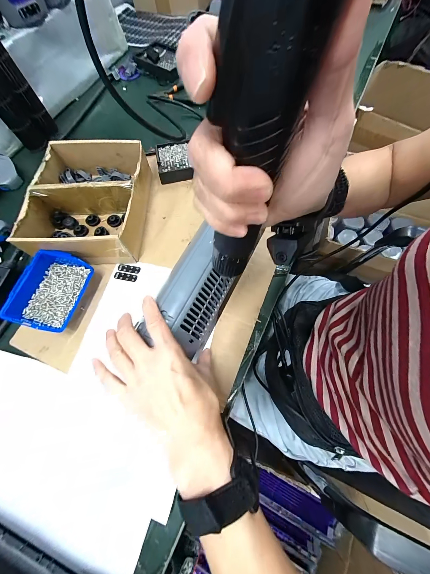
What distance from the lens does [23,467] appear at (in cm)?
27.1

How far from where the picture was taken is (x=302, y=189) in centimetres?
14.1

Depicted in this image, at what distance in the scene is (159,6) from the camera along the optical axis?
2.267ft

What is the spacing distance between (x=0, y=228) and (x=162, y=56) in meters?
0.57

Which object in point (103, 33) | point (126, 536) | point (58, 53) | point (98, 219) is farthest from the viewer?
point (103, 33)

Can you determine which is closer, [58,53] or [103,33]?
[58,53]

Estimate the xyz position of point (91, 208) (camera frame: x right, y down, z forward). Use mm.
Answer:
(-218, -138, 388)

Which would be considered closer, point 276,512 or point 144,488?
point 144,488

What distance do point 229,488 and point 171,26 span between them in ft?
3.38

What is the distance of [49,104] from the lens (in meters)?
0.50

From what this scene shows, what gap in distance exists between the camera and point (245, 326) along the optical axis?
0.32 metres

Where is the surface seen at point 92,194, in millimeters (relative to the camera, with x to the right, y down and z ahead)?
(-199, -149, 358)

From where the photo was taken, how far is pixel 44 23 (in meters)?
0.46

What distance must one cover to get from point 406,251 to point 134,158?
0.44 metres

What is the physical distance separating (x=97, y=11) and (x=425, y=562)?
3.786 feet

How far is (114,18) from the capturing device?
57.0 cm

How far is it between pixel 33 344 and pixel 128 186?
274 mm

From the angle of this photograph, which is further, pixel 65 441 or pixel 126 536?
pixel 65 441

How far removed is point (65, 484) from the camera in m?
0.26

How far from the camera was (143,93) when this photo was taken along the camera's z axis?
560 mm

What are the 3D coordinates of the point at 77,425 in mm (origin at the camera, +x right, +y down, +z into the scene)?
(-177, 177, 280)

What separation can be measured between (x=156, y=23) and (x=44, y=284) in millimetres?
869

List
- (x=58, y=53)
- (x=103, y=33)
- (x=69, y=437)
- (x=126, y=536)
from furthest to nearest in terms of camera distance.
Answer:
(x=103, y=33) > (x=58, y=53) > (x=69, y=437) > (x=126, y=536)
